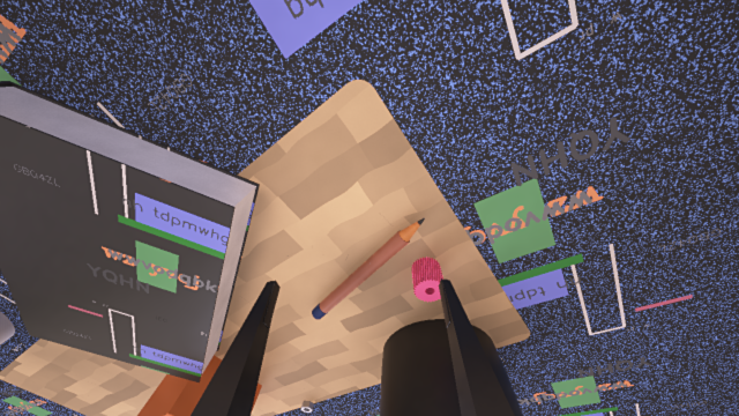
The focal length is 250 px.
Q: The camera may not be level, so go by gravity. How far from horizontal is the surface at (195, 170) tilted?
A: 90 degrees
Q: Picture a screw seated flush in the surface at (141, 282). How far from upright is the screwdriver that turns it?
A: 0 degrees
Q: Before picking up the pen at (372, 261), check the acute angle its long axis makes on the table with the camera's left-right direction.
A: 51 degrees
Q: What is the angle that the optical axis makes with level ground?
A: 60 degrees
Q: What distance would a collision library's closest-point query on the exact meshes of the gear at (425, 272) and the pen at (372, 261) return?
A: 1.9 cm
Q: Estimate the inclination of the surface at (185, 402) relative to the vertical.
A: 0 degrees
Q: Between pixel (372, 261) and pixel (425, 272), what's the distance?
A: 3.7 cm
